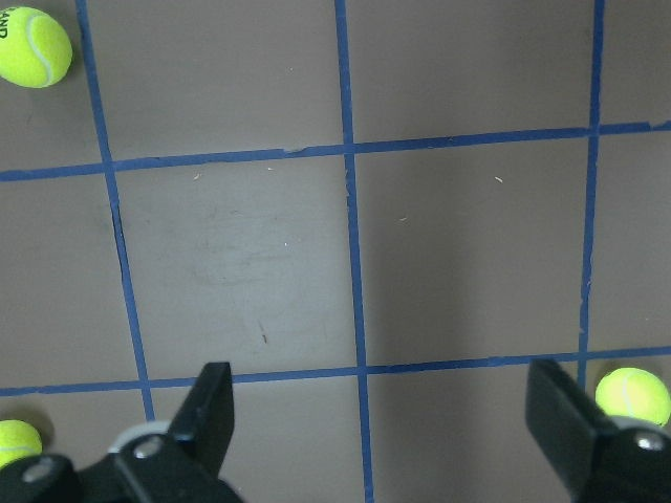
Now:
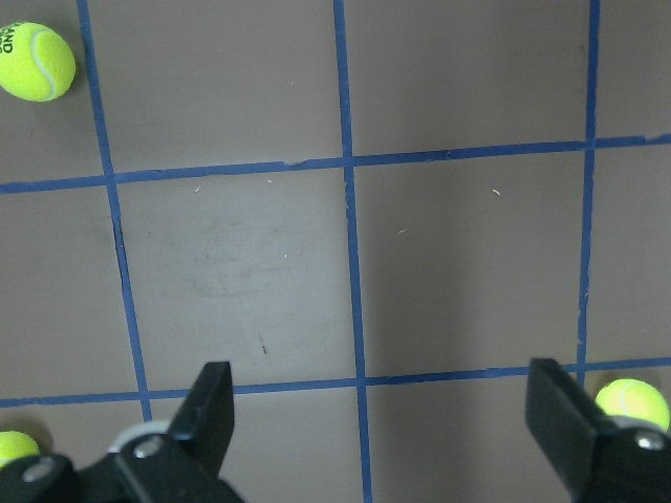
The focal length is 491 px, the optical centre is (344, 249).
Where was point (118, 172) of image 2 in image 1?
[117, 160]
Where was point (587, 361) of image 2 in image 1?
[589, 349]
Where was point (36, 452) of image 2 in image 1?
[37, 444]
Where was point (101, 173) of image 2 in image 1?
[99, 161]
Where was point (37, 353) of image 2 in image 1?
[37, 342]
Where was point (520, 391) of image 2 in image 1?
[521, 380]
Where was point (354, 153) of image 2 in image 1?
[355, 140]
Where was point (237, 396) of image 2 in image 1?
[238, 386]
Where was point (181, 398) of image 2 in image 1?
[182, 391]
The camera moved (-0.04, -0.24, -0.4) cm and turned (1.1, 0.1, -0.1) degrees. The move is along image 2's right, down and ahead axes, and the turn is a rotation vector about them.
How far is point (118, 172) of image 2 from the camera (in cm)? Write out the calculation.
Match in image 1: (117, 160)
Lens distortion: small
Corrected for the turn = (117, 160) rotated by (-1.1, -0.1, 0.1) degrees = (117, 169)
Shift in y = 169 - 172 = -3 px, too small to triangulate
Depth ≈ 48.9 cm
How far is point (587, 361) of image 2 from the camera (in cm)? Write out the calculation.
Match in image 1: (589, 349)
Lens distortion: small
Corrected for the turn = (589, 349) rotated by (-1.1, -0.1, 0.1) degrees = (589, 359)
Shift in x = 589 - 587 = 2 px, too small to triangulate
Depth ≈ 53.1 cm
